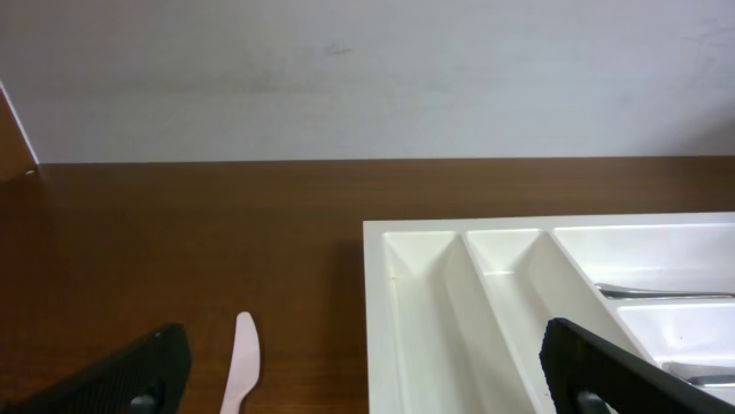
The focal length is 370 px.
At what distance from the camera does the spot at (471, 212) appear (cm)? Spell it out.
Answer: forty-seven centimetres
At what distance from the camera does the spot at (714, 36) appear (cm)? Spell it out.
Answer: fifty-three centimetres
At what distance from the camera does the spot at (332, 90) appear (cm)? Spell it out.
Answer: fifty-six centimetres
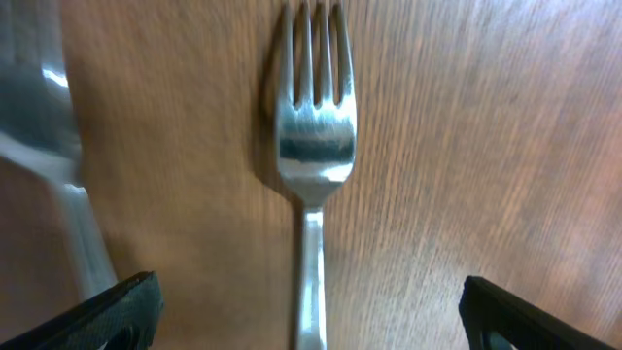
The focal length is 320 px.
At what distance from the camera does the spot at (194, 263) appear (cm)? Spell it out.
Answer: fourteen centimetres
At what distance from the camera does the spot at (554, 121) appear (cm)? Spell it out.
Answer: thirteen centimetres
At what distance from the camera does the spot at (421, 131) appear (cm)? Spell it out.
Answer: twelve centimetres
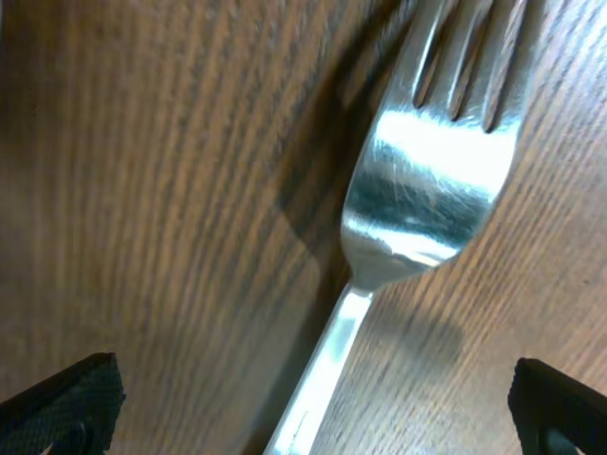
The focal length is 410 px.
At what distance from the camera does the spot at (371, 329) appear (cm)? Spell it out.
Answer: eleven centimetres
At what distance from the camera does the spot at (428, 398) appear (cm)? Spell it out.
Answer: twelve centimetres
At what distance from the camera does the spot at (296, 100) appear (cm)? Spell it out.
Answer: eight centimetres
